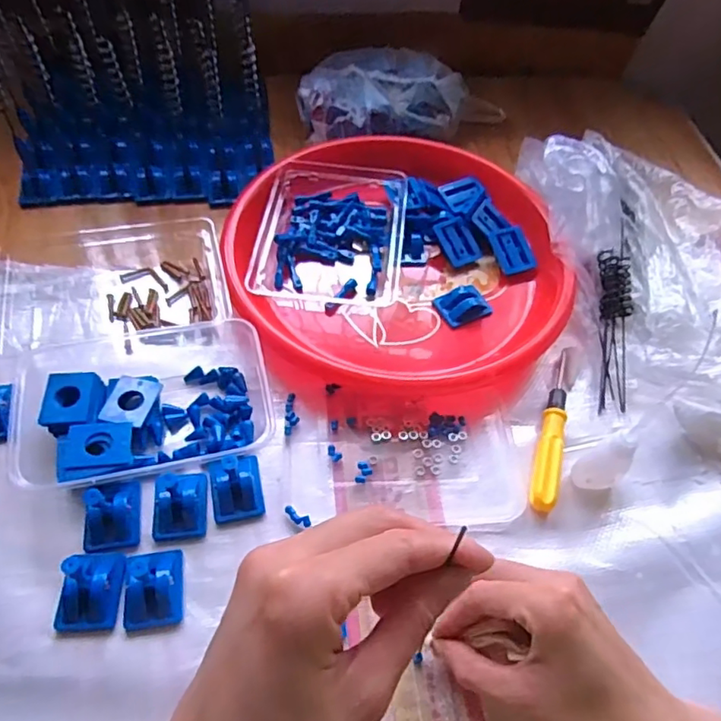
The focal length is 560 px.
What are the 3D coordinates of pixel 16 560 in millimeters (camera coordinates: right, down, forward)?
(-214, 125, 342)

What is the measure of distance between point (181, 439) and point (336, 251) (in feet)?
0.729

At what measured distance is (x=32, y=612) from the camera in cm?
32.8

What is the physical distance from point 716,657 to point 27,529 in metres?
0.442

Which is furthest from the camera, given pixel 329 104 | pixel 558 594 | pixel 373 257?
pixel 329 104

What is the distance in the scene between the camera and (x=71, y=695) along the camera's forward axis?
1.008 feet

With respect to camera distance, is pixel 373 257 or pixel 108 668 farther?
pixel 373 257

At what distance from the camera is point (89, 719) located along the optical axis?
30.2 cm

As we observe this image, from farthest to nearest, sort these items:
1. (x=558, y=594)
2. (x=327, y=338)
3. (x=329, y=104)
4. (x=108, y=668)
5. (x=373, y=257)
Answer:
(x=329, y=104) → (x=373, y=257) → (x=327, y=338) → (x=108, y=668) → (x=558, y=594)

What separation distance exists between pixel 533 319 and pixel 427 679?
0.291m

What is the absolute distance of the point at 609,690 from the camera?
0.257 meters

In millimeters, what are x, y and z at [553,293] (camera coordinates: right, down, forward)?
(166, -57, 482)

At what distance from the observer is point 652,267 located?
0.478 meters

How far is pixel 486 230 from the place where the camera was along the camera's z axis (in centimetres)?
53.1

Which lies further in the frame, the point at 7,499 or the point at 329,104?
the point at 329,104

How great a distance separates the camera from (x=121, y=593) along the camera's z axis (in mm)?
333

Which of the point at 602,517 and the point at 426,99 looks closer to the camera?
the point at 602,517

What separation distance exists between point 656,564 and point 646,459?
0.078 m

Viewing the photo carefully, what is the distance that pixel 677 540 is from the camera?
14.95 inches

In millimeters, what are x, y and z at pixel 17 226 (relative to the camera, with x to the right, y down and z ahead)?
(-318, -124, 526)

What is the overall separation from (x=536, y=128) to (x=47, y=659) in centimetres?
70.7

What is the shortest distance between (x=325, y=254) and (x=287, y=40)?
11.59 inches

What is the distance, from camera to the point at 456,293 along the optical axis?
1.598 ft
